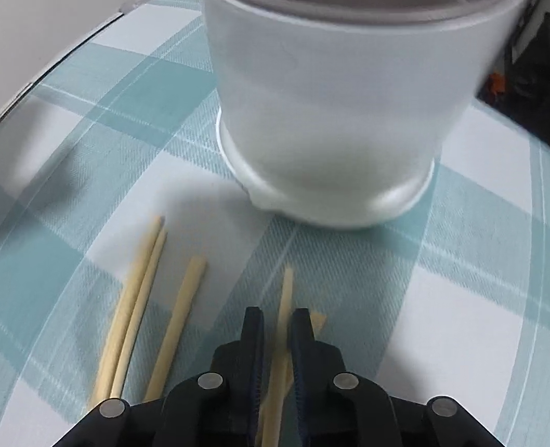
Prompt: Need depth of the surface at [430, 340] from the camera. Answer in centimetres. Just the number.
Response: 12.6

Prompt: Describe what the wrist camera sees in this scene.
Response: A pale, rounded container stands on a blue-green and white checked cloth. Several thin, light wooden sticks are near it, and dark gripper parts with round screw heads show along the bottom edge. The background at the top corners is only partly visible.

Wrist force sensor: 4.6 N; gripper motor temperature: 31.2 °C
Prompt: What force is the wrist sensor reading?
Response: The wrist force sensor reads 4.6 N.

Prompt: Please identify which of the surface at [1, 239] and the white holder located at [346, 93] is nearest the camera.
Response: white holder located at [346, 93]

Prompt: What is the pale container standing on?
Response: The pale container is standing on a checked cloth.

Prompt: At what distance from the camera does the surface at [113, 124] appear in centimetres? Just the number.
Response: 17.4

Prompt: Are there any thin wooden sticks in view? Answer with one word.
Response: Yes

